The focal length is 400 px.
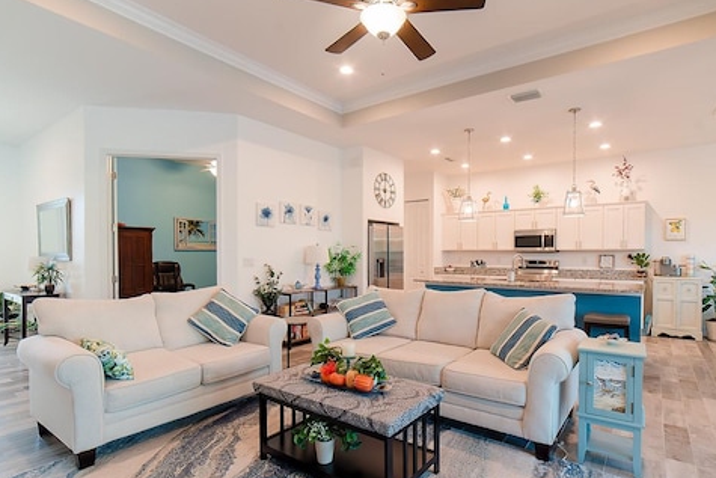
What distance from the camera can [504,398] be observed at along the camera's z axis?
2.43 meters

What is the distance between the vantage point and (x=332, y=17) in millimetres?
3424

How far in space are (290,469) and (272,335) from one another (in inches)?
53.4

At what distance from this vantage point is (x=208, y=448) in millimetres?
2637

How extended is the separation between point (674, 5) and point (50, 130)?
23.4 ft

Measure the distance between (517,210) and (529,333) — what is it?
5.01m

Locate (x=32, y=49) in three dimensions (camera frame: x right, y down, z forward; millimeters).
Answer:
(-2675, -1556, 3655)

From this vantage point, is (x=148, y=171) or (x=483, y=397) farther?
(x=148, y=171)

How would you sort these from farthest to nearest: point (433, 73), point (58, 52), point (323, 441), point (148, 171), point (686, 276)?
point (148, 171)
point (686, 276)
point (433, 73)
point (58, 52)
point (323, 441)

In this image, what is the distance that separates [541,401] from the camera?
2.29 m

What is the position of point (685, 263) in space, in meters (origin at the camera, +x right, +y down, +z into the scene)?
(5.07, 0.38, 5.69)

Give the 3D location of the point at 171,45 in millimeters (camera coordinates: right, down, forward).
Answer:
(-1620, -1679, 3767)

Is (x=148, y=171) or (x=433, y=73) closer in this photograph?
(x=433, y=73)

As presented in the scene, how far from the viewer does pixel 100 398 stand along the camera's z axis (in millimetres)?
2500

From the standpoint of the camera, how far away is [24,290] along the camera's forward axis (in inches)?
226

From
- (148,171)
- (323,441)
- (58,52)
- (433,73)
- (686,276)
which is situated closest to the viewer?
(323,441)

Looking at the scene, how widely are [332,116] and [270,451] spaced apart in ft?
13.5

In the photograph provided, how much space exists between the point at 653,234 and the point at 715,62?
3671 mm

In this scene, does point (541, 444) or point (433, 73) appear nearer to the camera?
point (541, 444)

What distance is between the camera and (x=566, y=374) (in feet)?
7.50

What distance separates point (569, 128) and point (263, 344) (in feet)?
15.2

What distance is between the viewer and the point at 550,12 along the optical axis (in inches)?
127

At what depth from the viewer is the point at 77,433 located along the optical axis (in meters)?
2.41
